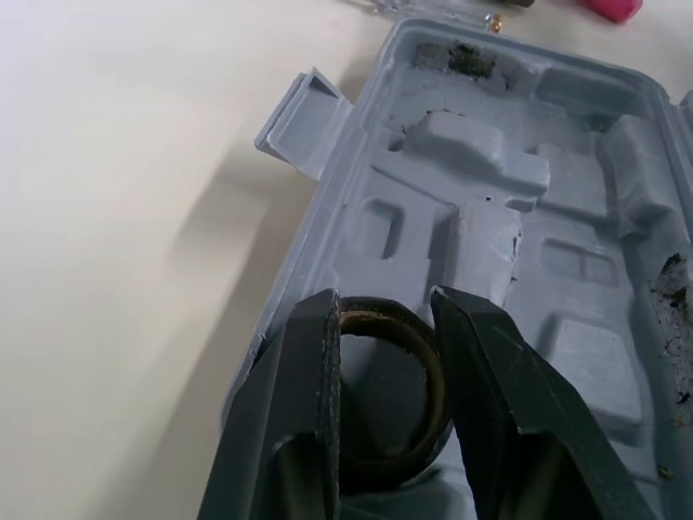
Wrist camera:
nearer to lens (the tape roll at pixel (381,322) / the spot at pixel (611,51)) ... tape roll at pixel (381,322)
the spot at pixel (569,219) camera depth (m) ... 0.15
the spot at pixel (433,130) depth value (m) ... 0.15
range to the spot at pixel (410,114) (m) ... 0.17
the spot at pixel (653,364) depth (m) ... 0.12
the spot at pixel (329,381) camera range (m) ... 0.07
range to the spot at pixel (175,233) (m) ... 0.14
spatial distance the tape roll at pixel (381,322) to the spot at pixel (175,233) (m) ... 0.08
